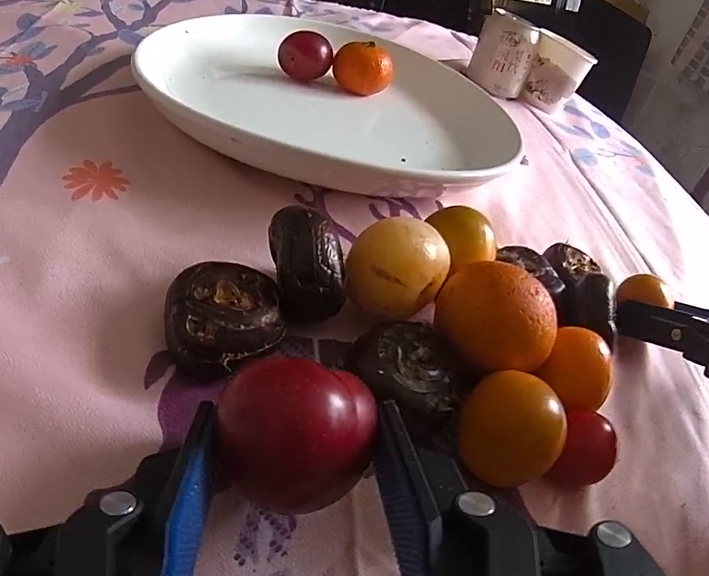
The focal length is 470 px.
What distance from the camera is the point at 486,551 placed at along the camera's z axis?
6.4 centimetres

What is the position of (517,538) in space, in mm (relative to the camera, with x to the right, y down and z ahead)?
(28, 40, 66)

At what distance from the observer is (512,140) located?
0.288m

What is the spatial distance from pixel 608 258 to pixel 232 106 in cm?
26.6

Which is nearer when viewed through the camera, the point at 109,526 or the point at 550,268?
the point at 109,526

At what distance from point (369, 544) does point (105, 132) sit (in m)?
0.236

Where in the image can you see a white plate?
[378,154]

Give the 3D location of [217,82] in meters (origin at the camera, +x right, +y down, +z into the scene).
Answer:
(-0.090, -0.141, 0.290)

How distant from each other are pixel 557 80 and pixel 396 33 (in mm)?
205

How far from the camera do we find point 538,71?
0.458 metres

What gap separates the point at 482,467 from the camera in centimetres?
13.7

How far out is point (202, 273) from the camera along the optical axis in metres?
0.151

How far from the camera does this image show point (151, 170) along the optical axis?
210 millimetres

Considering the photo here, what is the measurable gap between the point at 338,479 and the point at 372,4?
1.230 m

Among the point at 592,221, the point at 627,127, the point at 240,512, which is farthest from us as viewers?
the point at 627,127

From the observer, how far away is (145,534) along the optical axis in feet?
0.215

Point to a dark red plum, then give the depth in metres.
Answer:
[297,434], 0.095 metres

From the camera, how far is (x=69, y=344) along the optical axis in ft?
0.447

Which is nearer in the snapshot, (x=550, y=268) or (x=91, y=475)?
(x=91, y=475)
